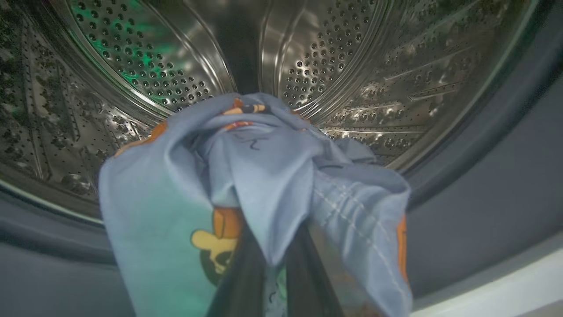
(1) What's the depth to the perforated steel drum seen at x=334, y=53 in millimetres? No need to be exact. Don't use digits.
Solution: three hundred fifty-five millimetres
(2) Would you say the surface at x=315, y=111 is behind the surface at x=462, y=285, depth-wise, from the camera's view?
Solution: yes
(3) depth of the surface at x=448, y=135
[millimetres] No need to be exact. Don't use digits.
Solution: one hundred thirty-one millimetres
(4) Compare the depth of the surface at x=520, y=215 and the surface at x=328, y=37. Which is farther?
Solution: the surface at x=328, y=37
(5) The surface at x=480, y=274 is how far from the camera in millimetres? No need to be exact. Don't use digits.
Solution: one hundred eight millimetres
